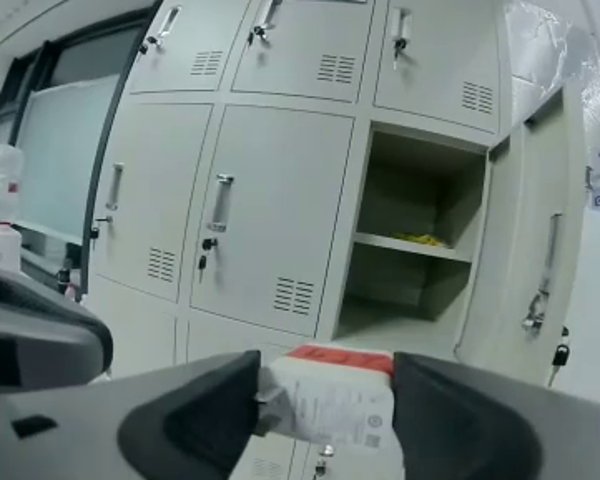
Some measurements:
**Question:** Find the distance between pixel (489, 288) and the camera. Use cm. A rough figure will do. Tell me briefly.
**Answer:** The depth is 35 cm.

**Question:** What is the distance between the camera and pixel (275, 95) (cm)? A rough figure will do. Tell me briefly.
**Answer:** 46 cm or so.

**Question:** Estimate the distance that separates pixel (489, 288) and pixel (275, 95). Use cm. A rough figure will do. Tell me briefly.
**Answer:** I get 53 cm.

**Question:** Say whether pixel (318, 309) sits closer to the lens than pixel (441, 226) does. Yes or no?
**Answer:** Yes

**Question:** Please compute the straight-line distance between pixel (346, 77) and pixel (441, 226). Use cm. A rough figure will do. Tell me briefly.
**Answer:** Close to 55 cm.

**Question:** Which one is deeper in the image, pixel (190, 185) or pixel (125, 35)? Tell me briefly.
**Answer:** Pixel (125, 35) is the more distant one.

